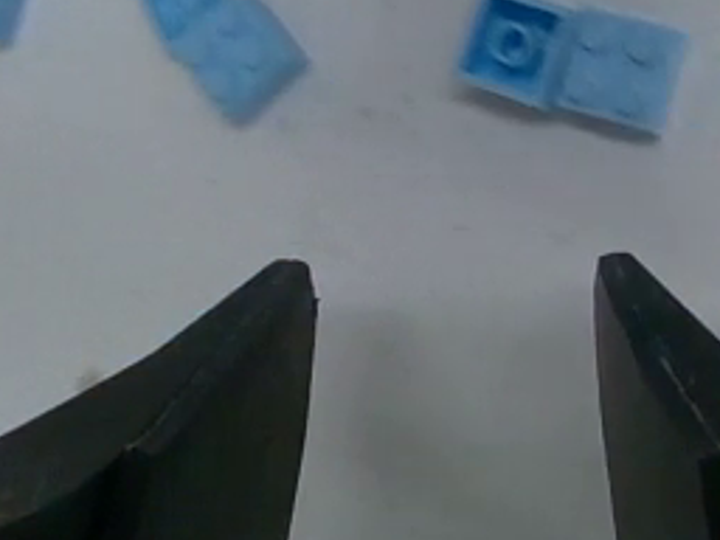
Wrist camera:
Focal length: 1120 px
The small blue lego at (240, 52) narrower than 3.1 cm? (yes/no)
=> Yes
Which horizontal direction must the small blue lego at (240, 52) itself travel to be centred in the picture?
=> Right
